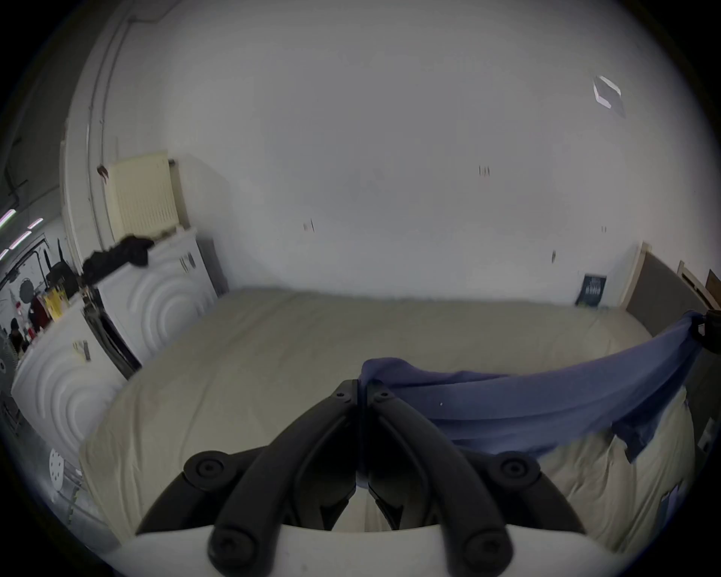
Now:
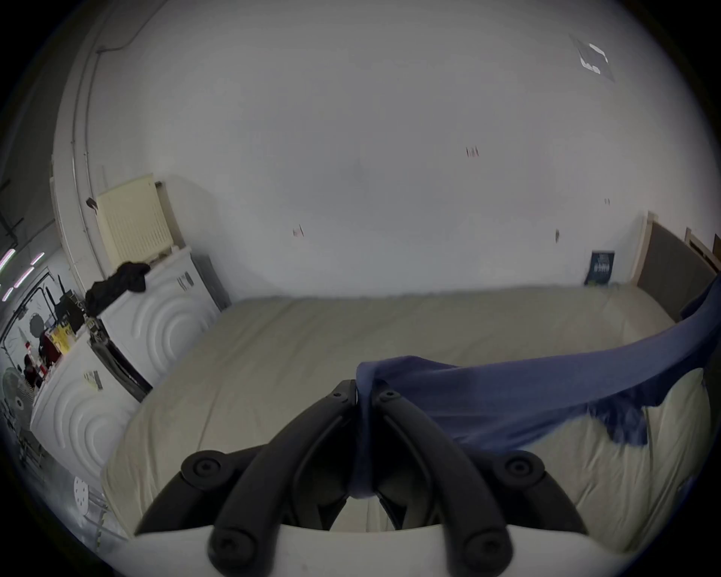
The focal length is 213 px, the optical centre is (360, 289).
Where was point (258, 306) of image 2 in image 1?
[258, 295]
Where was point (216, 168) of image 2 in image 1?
[233, 153]
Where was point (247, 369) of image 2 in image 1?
[245, 355]
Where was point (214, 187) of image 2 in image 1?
[228, 172]
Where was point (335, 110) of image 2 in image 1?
[360, 114]
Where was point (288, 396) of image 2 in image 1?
[287, 384]
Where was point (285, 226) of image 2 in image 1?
[295, 220]
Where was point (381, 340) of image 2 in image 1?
[380, 339]
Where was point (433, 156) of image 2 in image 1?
[447, 171]
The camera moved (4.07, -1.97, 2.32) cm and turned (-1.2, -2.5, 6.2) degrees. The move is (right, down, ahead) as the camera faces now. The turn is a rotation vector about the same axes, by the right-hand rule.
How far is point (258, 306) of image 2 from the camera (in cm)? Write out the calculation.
Match in image 1: (258, 295)
Lens distortion: too large to triangulate
Depth ≈ 86.3 cm
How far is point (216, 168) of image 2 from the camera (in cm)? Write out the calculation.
Match in image 1: (233, 153)
Lens distortion: too large to triangulate
Depth ≈ 69.7 cm
